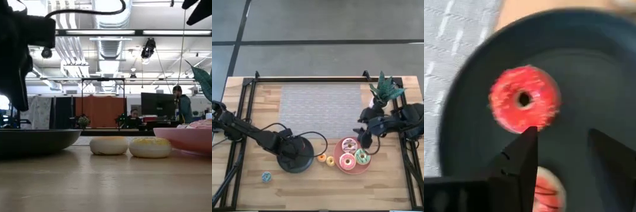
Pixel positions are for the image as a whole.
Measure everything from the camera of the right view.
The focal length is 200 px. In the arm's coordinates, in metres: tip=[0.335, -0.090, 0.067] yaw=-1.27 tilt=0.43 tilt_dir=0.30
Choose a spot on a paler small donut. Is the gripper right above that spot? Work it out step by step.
Paler small donut: at (545, 188)
Where the gripper would land: (558, 128)
Gap right in the image ~ -0.012 m
Gap up in the image ~ -0.046 m
Image right, in the arm's axes = (cos(yaw), sin(yaw)) = (cos(-1.27), sin(-1.27)) = (0.296, -0.955)
Image up, in the arm's axes = (-sin(yaw), cos(yaw)) = (0.955, 0.296)
Move = gap right * image right + gap up * image up = -0.012 * (0.296, -0.955) + (-0.046) * (0.955, 0.296) = (-0.047, -0.002) m
Goal = tip + move = (0.335, -0.090) + (-0.047, -0.002) = (0.288, -0.092) m
Length of the move = sqrt((-0.047)**2 + (-0.002)**2) = 0.047 m
Lined up (within 0.02 m)? 0.047 >= 0.02, so no
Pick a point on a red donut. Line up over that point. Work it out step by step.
Red donut: at (525, 99)
Where the gripper would land: (558, 128)
Gap right in the image ~ -0.028 m
Gap up in the image ~ 0.024 m
Image right, in the arm's axes = (cos(yaw), sin(yaw)) = (cos(-1.27), sin(-1.27)) = (0.296, -0.955)
Image up, in the arm's axes = (-sin(yaw), cos(yaw)) = (0.955, 0.296)
Move = gap right * image right + gap up * image up = -0.028 * (0.296, -0.955) + 0.024 * (0.955, 0.296) = (0.015, 0.034) m
Goal = tip + move = (0.335, -0.090) + (0.015, 0.034) = (0.350, -0.056) m
Length of the move = sqrt(0.015**2 + 0.034**2) = 0.037 m
Lined up before moving (within 0.02 m)? 0.037 >= 0.02, so no
